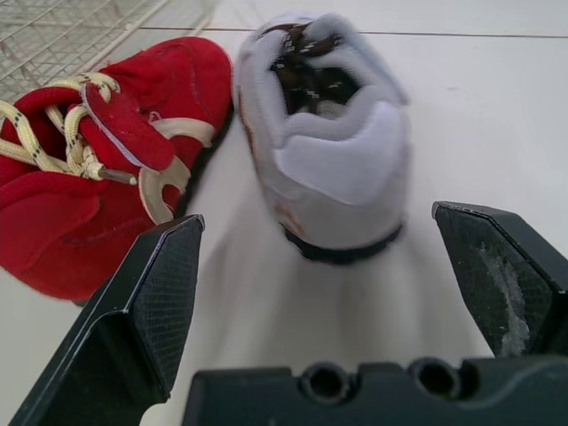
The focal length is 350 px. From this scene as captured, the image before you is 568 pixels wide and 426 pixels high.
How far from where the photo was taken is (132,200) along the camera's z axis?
137mm

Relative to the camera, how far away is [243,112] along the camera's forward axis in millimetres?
120

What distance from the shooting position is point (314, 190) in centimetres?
10.4

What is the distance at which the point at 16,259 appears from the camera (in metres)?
0.114

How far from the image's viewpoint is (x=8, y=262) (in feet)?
0.372

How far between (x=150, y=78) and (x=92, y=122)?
53mm

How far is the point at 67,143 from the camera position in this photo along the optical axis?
0.130 m

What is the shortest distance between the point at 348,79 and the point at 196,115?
3.88 inches

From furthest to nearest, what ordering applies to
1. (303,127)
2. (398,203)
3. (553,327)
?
(398,203), (303,127), (553,327)

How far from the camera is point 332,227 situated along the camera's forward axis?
0.122 m

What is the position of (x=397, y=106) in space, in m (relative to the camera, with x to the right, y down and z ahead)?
(0.034, -0.032, 0.104)

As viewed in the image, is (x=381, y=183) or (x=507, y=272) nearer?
(x=507, y=272)

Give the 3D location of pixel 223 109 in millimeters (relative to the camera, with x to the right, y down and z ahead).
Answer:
(-35, -59, 200)

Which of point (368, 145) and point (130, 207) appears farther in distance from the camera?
point (130, 207)

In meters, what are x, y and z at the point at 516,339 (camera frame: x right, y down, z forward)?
(0.047, 0.026, 0.069)

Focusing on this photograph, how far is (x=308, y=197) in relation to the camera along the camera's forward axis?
0.108 meters

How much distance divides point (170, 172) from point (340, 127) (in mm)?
88

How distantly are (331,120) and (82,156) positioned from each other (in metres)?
0.093

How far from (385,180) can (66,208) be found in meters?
0.107

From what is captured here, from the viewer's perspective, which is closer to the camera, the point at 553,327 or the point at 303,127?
the point at 553,327

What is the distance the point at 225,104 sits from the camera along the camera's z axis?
203 millimetres

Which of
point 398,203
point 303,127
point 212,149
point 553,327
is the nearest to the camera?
point 553,327

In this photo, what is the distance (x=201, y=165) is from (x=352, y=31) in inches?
4.12
